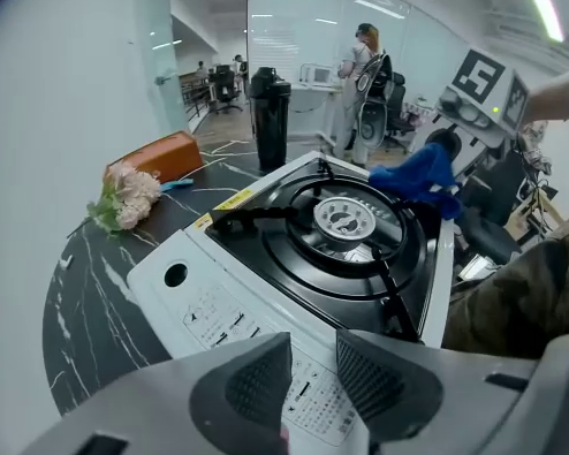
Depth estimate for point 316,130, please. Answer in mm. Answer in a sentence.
The z-distance from the camera to point 316,130 is 2349 millimeters.

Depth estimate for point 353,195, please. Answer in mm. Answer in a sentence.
The z-distance from the camera to point 353,195 is 210 millimeters.

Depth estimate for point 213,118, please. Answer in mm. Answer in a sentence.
The z-distance from the camera to point 213,118 is 3748 millimeters.

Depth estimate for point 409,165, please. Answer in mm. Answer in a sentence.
The z-distance from the camera to point 409,165 is 187 millimeters.

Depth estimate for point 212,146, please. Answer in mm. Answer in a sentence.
The z-distance from the camera to point 212,146 is 554 millimeters.

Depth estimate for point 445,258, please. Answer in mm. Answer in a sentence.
The z-distance from the camera to point 445,258 is 134 millimeters.

